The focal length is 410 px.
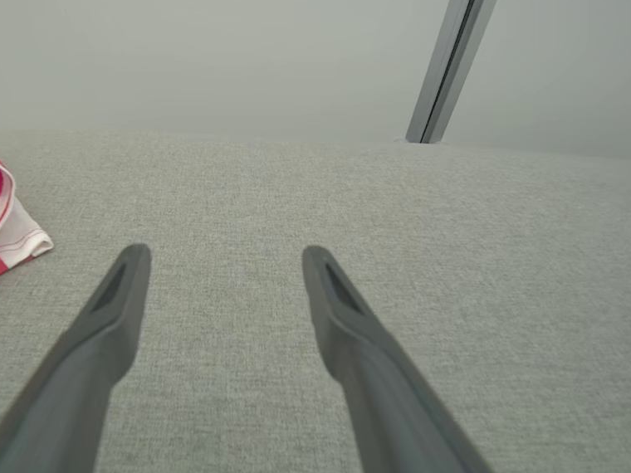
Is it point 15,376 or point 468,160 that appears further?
point 468,160

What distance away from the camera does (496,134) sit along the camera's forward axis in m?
0.761

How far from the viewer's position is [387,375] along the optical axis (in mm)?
72

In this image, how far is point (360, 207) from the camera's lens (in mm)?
298

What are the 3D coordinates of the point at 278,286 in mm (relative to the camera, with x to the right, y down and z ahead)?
(-20, 28, 223)

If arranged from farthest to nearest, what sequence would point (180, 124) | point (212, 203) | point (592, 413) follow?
point (180, 124)
point (212, 203)
point (592, 413)

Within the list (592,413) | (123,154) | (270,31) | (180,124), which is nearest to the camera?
(592,413)

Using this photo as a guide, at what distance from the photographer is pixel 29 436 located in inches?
2.12

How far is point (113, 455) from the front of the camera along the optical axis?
0.469 ft

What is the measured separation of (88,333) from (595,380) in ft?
0.739

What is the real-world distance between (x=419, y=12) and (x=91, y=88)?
1.709ft

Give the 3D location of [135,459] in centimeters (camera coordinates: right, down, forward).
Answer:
(-6.7, 8.4, 14.4)

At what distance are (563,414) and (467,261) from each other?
0.310 ft

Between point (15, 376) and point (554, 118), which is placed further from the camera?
point (554, 118)

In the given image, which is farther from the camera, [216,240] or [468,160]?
[468,160]

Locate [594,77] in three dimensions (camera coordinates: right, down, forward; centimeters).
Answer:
(43.7, -25.2, 71.1)

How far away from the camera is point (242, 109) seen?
67.1 cm

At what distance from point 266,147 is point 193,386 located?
0.245 m

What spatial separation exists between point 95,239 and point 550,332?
25.5 cm

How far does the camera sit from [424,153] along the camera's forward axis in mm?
376

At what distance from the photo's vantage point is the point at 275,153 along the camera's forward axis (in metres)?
0.359

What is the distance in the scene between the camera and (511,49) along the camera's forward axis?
670 mm

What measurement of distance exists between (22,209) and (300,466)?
0.223 meters
